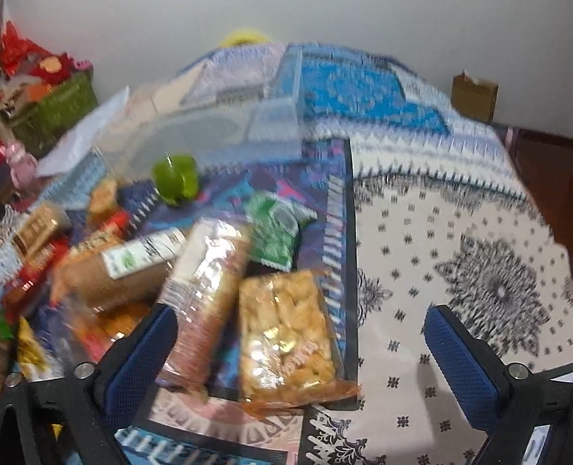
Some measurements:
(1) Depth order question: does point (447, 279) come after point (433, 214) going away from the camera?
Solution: nope
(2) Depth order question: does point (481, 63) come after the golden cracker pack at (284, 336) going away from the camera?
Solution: yep
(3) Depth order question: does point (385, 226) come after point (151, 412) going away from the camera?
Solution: yep
